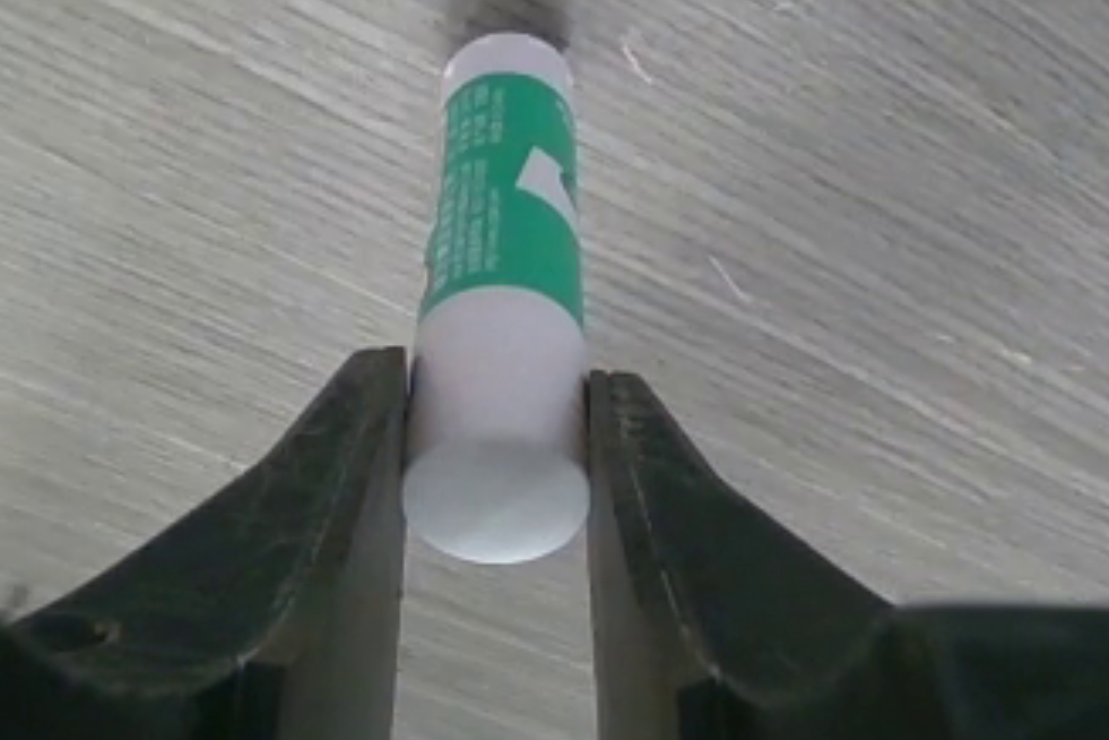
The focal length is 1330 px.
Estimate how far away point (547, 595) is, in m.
0.288
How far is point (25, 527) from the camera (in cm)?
27.3
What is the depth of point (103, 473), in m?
0.263
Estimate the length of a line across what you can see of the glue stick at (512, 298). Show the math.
Physical size ≈ 1.8 cm
Edges: (425, 298), (581, 298)
Size in the image = 581 - 425 = 156 px
